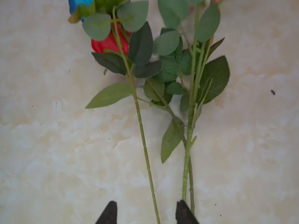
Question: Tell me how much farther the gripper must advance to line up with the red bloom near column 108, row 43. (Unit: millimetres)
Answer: 131

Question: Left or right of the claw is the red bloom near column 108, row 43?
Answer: left

